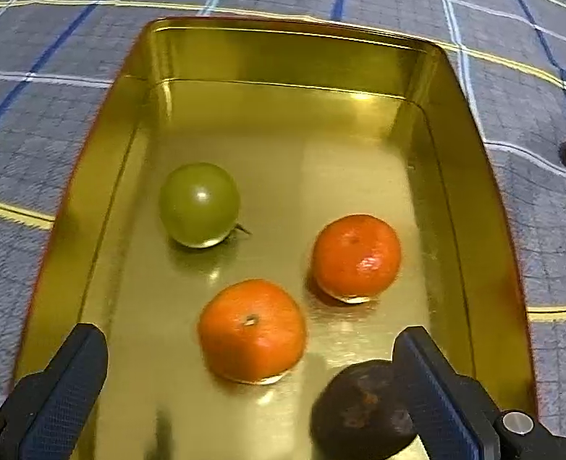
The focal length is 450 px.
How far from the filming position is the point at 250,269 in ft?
0.658

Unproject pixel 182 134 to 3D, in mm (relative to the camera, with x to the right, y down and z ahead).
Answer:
(-57, -54, 242)

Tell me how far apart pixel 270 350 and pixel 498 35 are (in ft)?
1.168

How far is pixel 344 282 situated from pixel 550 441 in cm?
11.4

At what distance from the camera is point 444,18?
350mm

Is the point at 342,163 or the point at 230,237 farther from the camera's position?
the point at 342,163

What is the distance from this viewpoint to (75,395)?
0.086m

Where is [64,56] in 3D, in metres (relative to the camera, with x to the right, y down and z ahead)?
(-0.159, -0.127, 0.280)

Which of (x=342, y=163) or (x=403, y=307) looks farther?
(x=342, y=163)

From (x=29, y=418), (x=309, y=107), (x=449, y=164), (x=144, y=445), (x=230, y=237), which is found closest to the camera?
(x=29, y=418)

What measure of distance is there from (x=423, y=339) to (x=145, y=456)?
11.6cm

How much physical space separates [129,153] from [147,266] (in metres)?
0.070

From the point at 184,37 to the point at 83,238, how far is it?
13.4 cm

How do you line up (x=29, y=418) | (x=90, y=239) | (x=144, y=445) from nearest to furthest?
(x=29, y=418) → (x=144, y=445) → (x=90, y=239)

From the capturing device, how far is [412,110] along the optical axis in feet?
0.881

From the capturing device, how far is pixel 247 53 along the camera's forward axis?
24.8 centimetres

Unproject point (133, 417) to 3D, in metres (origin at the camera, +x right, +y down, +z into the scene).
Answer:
(-0.058, 0.076, 0.159)

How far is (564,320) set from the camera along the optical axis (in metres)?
0.193

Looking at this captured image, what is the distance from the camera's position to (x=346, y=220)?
186 millimetres

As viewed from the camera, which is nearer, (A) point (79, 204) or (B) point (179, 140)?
(A) point (79, 204)

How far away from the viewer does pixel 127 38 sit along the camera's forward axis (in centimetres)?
29.6

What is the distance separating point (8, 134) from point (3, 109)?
29 millimetres

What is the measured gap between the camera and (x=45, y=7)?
321mm
